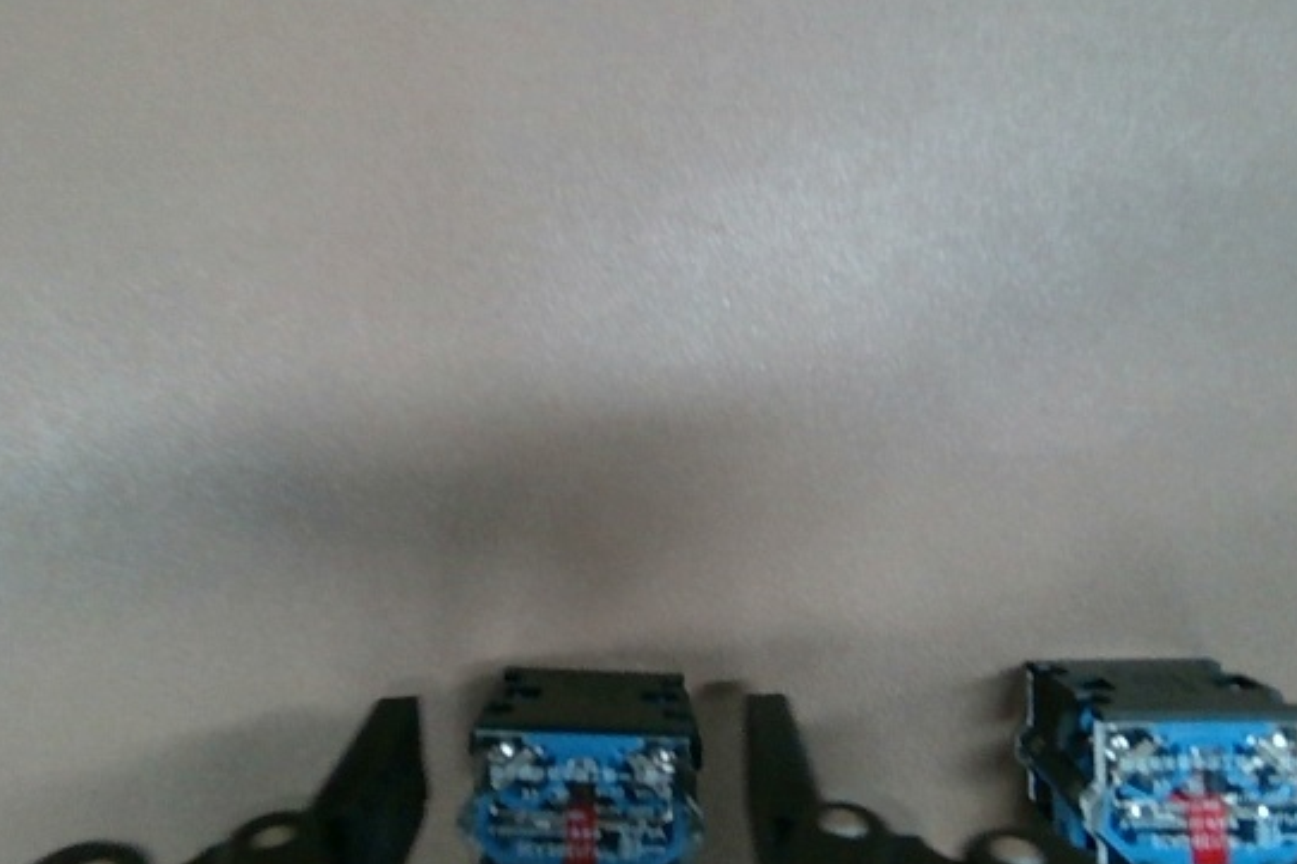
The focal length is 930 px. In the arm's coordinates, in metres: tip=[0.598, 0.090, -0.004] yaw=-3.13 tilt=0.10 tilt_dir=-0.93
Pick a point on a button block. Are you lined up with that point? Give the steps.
Button block: at (582, 802)
Going straight down, the gripper lands at: (581, 738)
Offset right in the image ≈ 0.004 m
Offset up in the image ≈ 0.002 m
Image right, in the arm's axes = (cos(yaw), sin(yaw)) = (cos(-3.13), sin(-3.13)) = (-1.000, -0.012)
Image up, in the arm's axes = (-sin(yaw), cos(yaw)) = (0.012, -1.000)
Move = offset right * image right + offset up * image up = 0.004 * (-1.000, -0.012) + 0.002 * (0.012, -1.000) = (-0.004, -0.002) m
Goal = tip + move = (0.598, 0.090) + (-0.004, -0.002) = (0.594, 0.088) m
Length of the move = sqrt((-0.004)^2 + (-0.002)^2) = 0.004 m
Lined up (within 0.02 m)? 0.004 < 0.02, so yes
